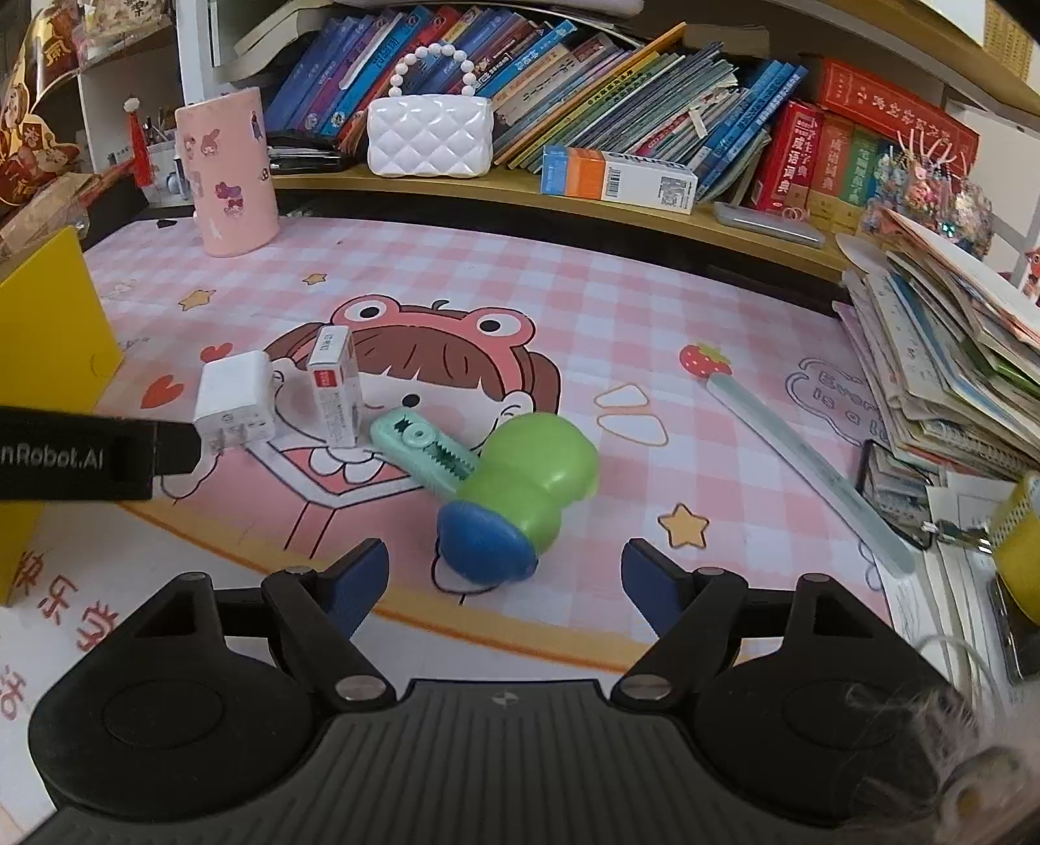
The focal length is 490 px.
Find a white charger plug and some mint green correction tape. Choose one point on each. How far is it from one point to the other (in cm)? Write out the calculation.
White charger plug: pixel (235, 396), depth: about 22.7 cm
Mint green correction tape: pixel (422, 452), depth: about 22.1 cm
Difference across the image: about 10.6 cm
Depth difference = 22.7 - 22.1 = 0.6 cm
Straight-line distance = sqrt(difference across the image^2 + depth difference^2) = sqrt(10.6^2 + 0.6^2) = 10.6 cm
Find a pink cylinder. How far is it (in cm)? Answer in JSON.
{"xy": [229, 173], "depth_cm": 35.0}
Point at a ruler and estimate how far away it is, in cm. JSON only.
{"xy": [805, 467], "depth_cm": 23.8}
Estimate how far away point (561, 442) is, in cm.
19.4
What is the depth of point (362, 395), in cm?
24.7
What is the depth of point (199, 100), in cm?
39.0
